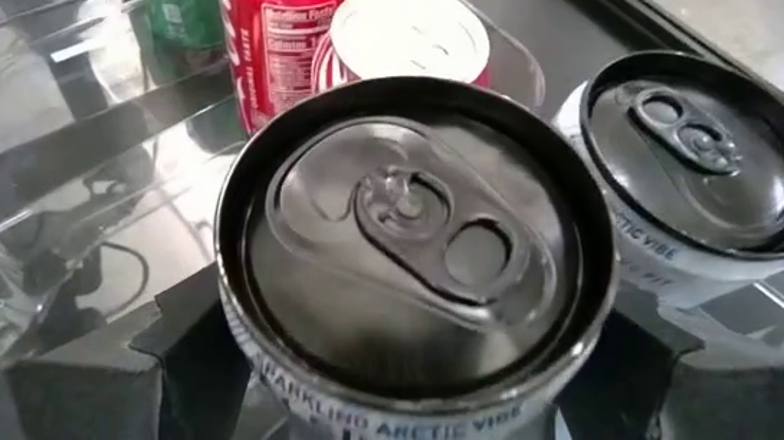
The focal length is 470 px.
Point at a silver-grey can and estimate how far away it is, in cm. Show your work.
Pixel: (415, 246)
Opposite edges: (216, 258), (616, 258)
Span in the image = 616 - 216 = 400 px
Real span ≈ 5.9 cm
Depth = focal length · real span / span in the image = 470 · 5.9 / 400 = 6.9 cm
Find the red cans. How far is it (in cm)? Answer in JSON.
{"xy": [289, 9], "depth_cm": 19.0}
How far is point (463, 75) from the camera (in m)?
0.153
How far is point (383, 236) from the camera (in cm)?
6.8
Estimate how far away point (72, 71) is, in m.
0.312
